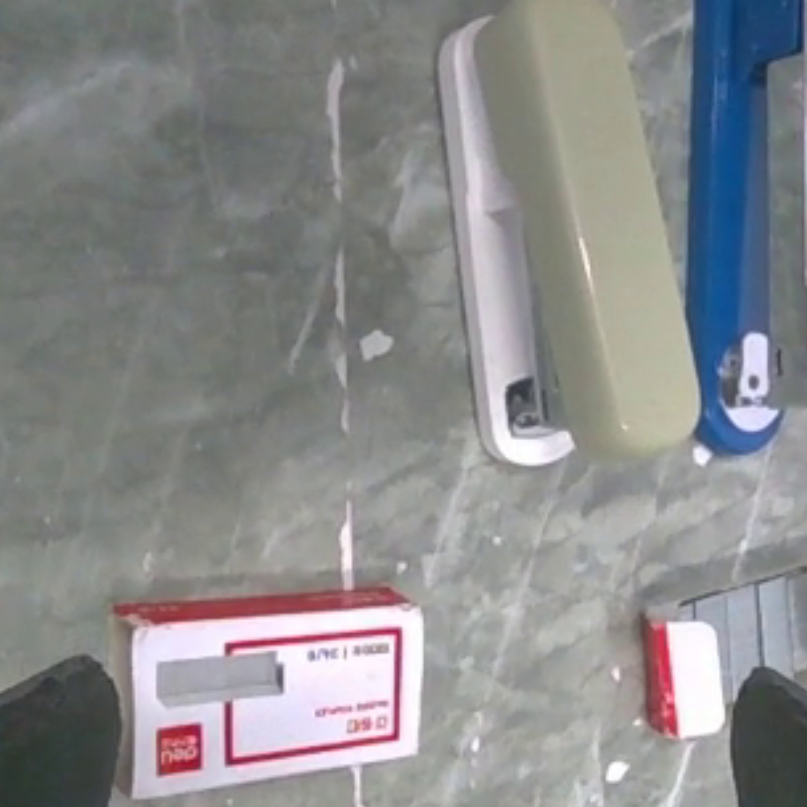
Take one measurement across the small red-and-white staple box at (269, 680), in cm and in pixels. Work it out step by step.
Physical size ~ 3.9 cm
Opposite edges: (264, 597), (275, 777)
Size in the image = sqrt((275 - 264)**2 + (777 - 597)**2) = 180 px
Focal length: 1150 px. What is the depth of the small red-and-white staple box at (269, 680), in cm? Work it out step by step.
Distance from the camera = focal length * physical size / size in the image = 1150 * 3.9 / 180 = 24.9 cm
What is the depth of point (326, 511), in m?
0.267
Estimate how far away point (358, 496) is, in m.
0.272
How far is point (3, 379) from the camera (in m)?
0.224
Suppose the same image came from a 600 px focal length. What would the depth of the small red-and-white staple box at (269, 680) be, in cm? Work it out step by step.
Distance from the camera = focal length * physical size / size in the image = 600 * 3.9 / 180 = 13.0 cm
